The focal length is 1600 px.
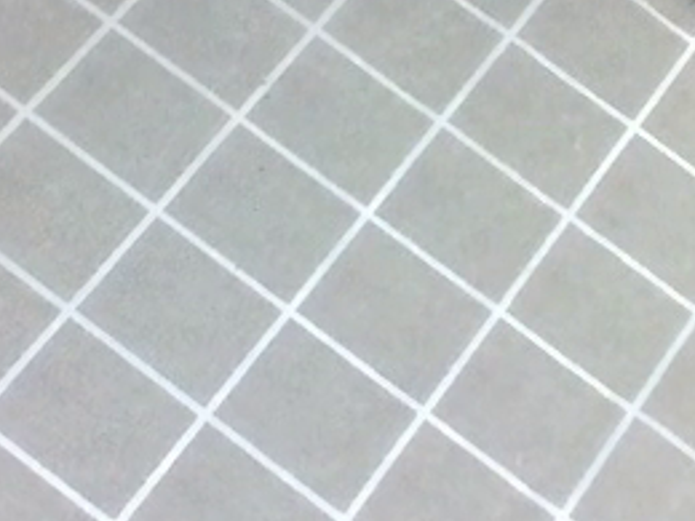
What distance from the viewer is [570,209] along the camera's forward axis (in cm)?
48.2

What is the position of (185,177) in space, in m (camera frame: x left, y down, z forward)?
(0.047, -0.024, 0.464)

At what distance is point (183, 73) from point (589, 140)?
0.412 feet

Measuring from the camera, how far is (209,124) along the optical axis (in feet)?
1.546

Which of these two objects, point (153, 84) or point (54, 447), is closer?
point (54, 447)

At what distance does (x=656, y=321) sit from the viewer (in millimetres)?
475

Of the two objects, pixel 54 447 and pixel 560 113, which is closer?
pixel 54 447

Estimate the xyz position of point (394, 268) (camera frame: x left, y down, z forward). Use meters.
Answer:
(-0.014, 0.002, 0.466)

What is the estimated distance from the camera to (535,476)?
452mm

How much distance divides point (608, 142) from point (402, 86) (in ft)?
0.216

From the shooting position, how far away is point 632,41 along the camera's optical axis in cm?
50.6

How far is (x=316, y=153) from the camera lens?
0.474m

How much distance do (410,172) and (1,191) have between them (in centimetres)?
11.9

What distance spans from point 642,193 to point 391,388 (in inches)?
4.02

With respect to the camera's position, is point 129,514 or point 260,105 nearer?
point 129,514

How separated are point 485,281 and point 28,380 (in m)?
0.133

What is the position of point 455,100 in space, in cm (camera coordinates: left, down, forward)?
(-3.3, -4.9, 48.8)

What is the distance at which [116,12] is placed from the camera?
47.8cm

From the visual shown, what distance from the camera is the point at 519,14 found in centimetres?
50.2

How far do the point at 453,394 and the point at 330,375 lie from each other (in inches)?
1.40

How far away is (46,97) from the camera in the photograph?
0.465 meters
